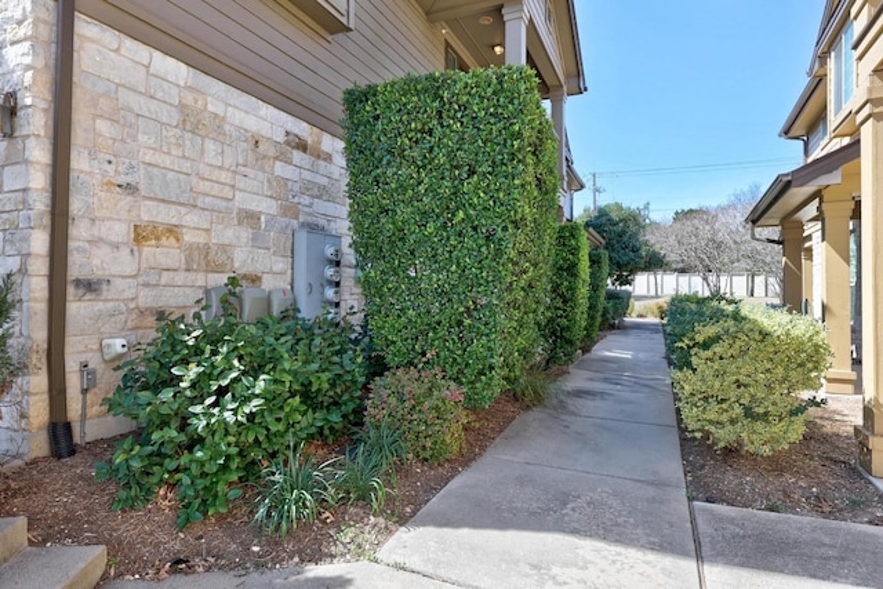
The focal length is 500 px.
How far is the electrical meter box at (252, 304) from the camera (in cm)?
456.6
